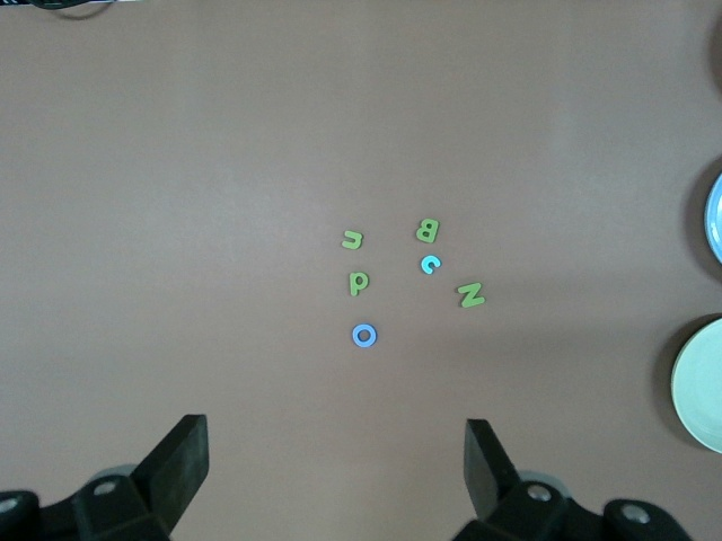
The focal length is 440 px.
Of pixel (537, 511) and pixel (87, 201), which sits deeper in the scene?
Answer: pixel (87, 201)
Is pixel (158, 470) more remote from the camera than pixel (368, 19)?
Answer: no
Depth estimate for pixel (604, 169), please. I need it in inches.
Answer: 23.2 inches
What is the depth value of pixel (175, 143) (inches)?
Answer: 24.0 inches
Distance of pixel (158, 470) relative to pixel (368, 19) (inches)?
Answer: 24.5 inches
